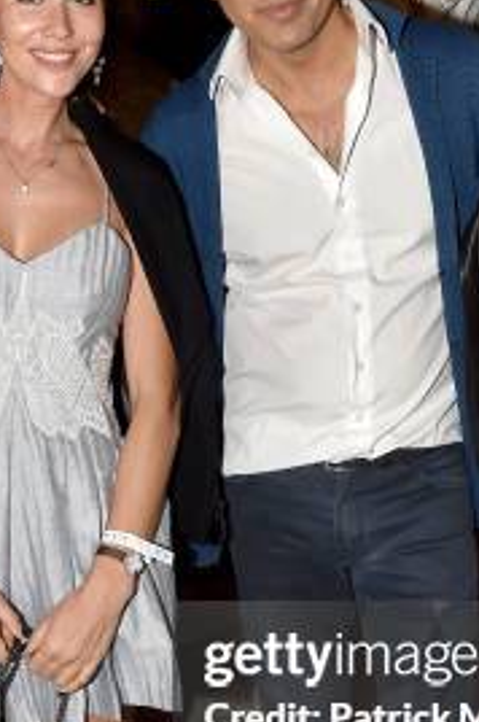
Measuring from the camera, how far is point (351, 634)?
2600mm

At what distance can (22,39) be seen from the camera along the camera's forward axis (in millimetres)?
2172

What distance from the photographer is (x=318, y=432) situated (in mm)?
2420

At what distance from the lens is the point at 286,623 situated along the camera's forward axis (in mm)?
2514

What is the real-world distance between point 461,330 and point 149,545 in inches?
24.5

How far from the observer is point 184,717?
440 cm

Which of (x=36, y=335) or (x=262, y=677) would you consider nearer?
(x=36, y=335)

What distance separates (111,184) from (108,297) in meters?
0.18

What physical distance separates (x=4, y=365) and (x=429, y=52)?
0.86 metres

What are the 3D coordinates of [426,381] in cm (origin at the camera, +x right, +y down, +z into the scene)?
(31, 3, 244)

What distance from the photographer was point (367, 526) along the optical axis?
2420 millimetres

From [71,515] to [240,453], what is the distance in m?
0.36

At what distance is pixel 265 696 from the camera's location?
259 cm

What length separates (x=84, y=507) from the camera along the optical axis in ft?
7.39

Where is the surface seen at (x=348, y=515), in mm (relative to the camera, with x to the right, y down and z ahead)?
(178, 253, 2420)

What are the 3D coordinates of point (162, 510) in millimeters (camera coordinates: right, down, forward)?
(-120, 233, 2323)

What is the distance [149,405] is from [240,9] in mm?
625

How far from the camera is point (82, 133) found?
7.64 feet

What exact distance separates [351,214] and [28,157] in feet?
1.67
